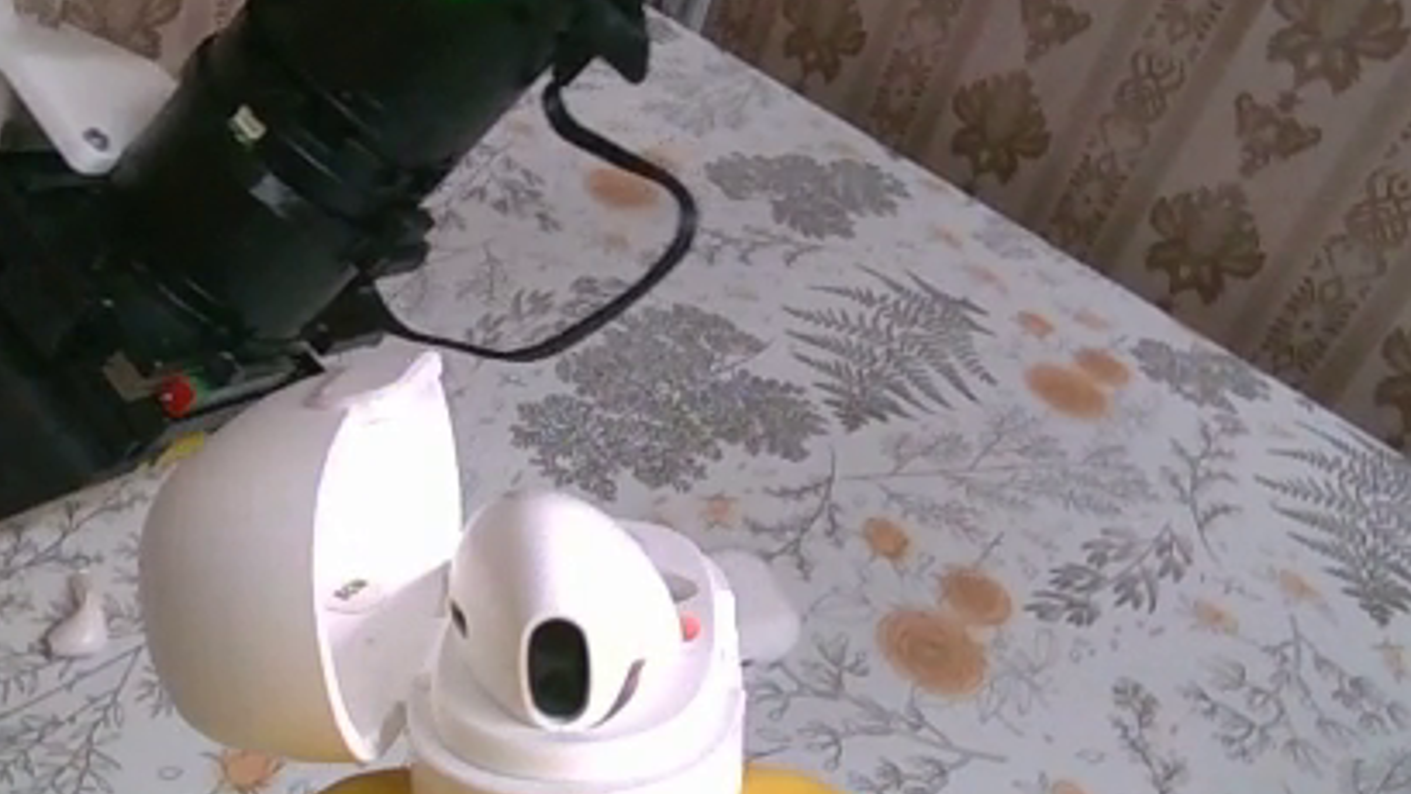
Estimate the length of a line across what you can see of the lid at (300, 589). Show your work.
Physical size ≈ 2.3 cm
Opposite edges: (300, 384), (300, 757)
Apparent size = 757 − 384 = 373 px
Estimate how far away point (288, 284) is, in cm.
29.0
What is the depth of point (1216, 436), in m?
0.639
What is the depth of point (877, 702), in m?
0.448
